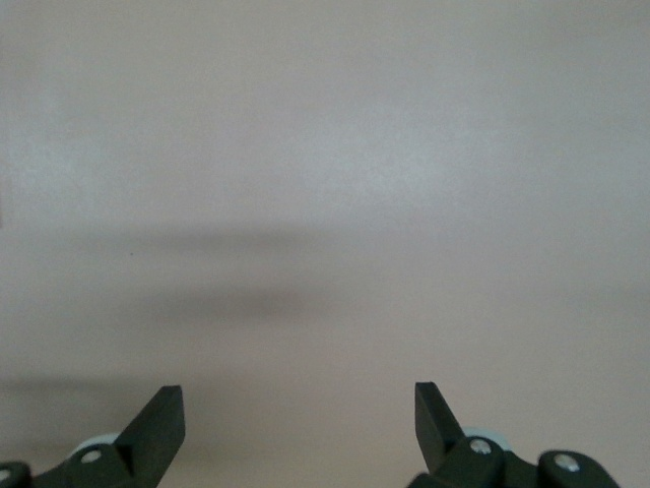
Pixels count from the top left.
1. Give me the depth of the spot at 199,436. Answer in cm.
56.8 cm
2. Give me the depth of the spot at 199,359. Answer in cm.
55.3 cm
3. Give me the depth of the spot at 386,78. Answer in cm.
50.8 cm
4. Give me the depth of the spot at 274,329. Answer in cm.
54.9 cm
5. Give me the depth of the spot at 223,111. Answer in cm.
51.1 cm
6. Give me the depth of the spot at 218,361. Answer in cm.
55.4 cm
